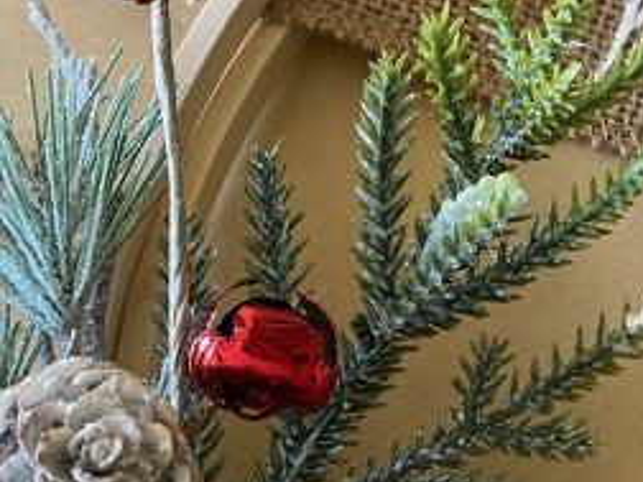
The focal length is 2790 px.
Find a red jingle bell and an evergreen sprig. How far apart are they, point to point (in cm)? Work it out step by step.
Red jingle bell: pixel (266, 358), depth ~ 51.3 cm
Evergreen sprig: pixel (437, 292), depth ~ 55.3 cm
Gap in the image plane ~ 3.2 cm
Depth gap = 55.3 - 51.3 = 4.0 cm
Total distance = sqrt(gap in the image plane**2 + depth gap**2) = sqrt(3.2**2 + 4.0**2) = 5.1 cm
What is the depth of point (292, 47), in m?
0.636
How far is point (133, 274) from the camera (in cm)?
59.3
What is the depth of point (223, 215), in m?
0.625
